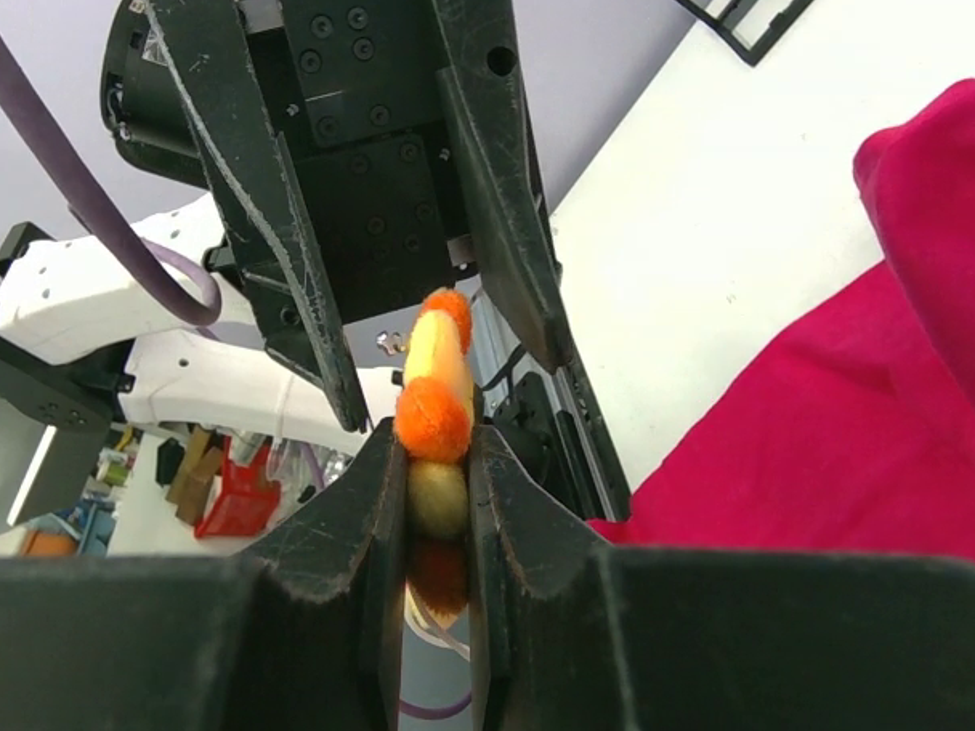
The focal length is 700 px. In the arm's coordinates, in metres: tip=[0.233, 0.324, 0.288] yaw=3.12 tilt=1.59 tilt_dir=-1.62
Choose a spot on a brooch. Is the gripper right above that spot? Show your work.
Brooch: pixel (435, 417)
Where the gripper would land: (438, 435)
Error right in the image: about 0.024 m
Error up in the image: about -0.016 m, ignoring height (the point only appears above the landing spot because of the viewpoint)
Image right, in the arm's axes = (cos(yaw), sin(yaw)) = (cos(3.12), sin(3.12)) = (-1.000, 0.022)
Image up, in the arm's axes = (-sin(yaw), cos(yaw)) = (-0.022, -1.000)
Move = error right * image right + error up * image up = 0.024 * (-1.000, 0.022) + (-0.016) * (-0.022, -1.000) = (-0.024, 0.017) m
Target = tip + move = (0.233, 0.324) + (-0.024, 0.017) = (0.209, 0.341) m
Length of the move = sqrt((-0.024)^2 + 0.017^2) = 0.029 m
Lined up (within 0.02 m)? 0.029 >= 0.02, so no
